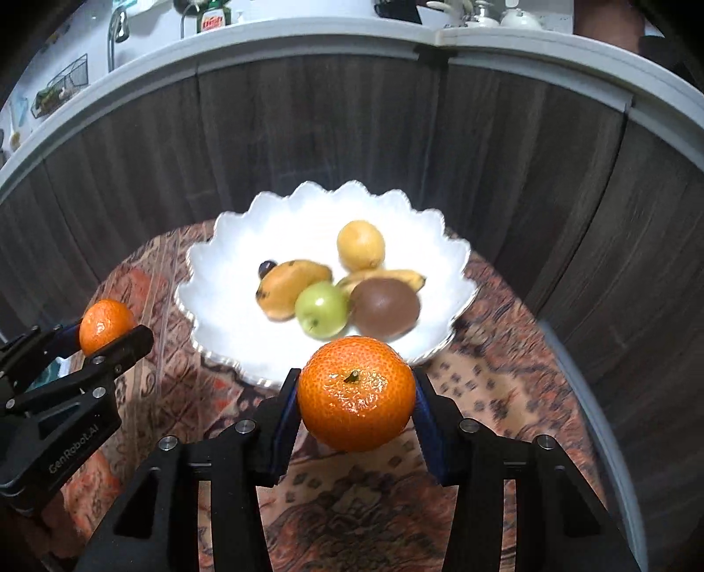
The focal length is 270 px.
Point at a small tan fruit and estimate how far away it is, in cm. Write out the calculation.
Position in the image: (280, 288)
Edges: (263, 310), (315, 262)
Span in pixels = sqrt((315 - 263)**2 + (310 - 262)**2) = 71 px
True span ~ 6.7 cm
Distance = focal length * true span / span in pixels = 270 * 6.7 / 71 = 25.5 cm
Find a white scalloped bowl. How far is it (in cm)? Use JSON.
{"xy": [280, 229], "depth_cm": 33.1}
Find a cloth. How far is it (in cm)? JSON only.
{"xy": [341, 511], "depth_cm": 15.5}
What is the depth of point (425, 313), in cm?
25.4
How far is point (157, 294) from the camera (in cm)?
29.0
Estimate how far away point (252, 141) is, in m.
0.40
